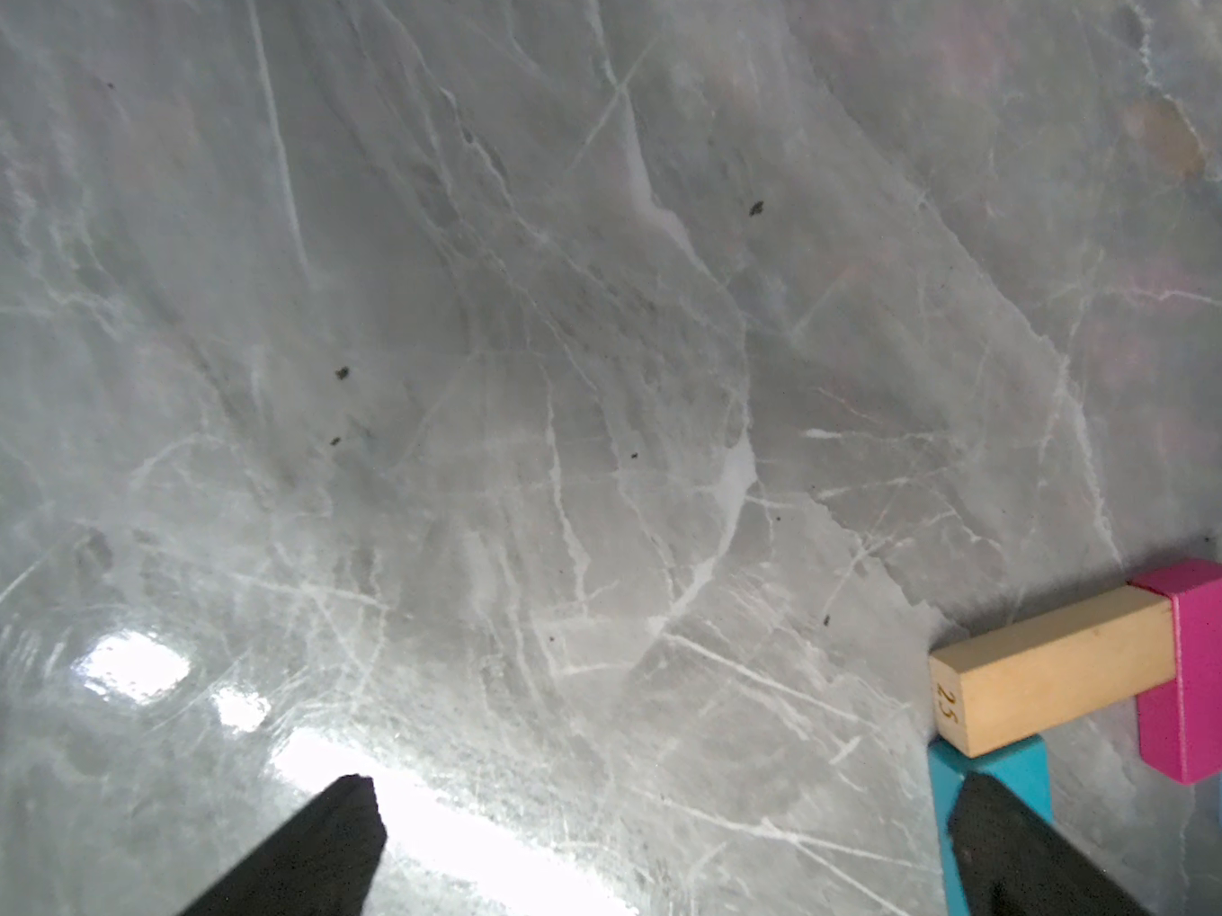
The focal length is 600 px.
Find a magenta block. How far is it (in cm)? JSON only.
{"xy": [1193, 715], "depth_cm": 18.8}
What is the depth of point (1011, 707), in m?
0.171
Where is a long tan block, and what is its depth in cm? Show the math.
Position in the image: (1074, 659)
Endpoints: (935, 710), (1173, 629)
Size in pixels = √((1173 - 935)² + (710 - 629)²) = 251 px
Actual size ≈ 7.9 cm
Distance from the camera = focal length × actual size / size in pixels = 600 × 7.9 / 251 = 18.9 cm
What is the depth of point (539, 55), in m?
0.137
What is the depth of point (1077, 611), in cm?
18.4
